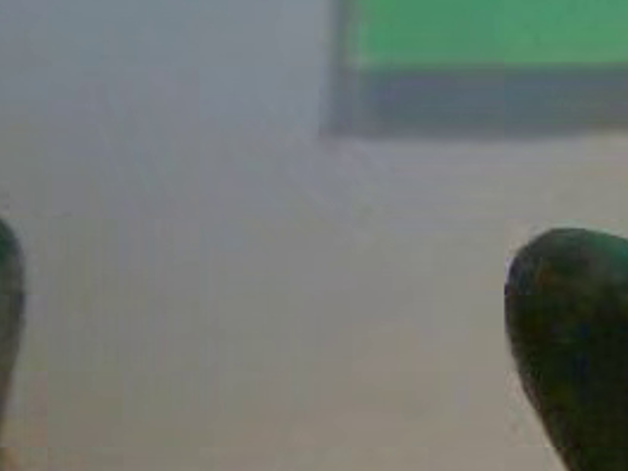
Question: What distance separates the spot at (x=574, y=279) from the spot at (x=595, y=358) (m)? Tell me briefly.
Answer: Somewhere around 0.008 metres.

Question: What distance separates the spot at (x=374, y=108) from the spot at (x=581, y=308) (m)? Tell me briefly.
Answer: Somewhere around 0.518 metres.

Question: What distance separates the spot at (x=272, y=139) from the spot at (x=74, y=41) (m)? Tell me briefly.
Answer: Somewhere around 0.137 metres.

Question: Which of the spot at (x=184, y=465) or the spot at (x=595, y=358) is the shorter distance from the camera? Answer in a sentence.
Answer: The spot at (x=595, y=358) is in front.

Question: Which is nearer to the camera, would you say: the spot at (x=574, y=279) or the spot at (x=374, y=108)? Answer in a sentence.
Answer: That's the spot at (x=574, y=279).

Question: Depth of the spot at (x=74, y=41) from the viewer (m)? Answer in a sentence.
Answer: I'd estimate 0.549 metres.

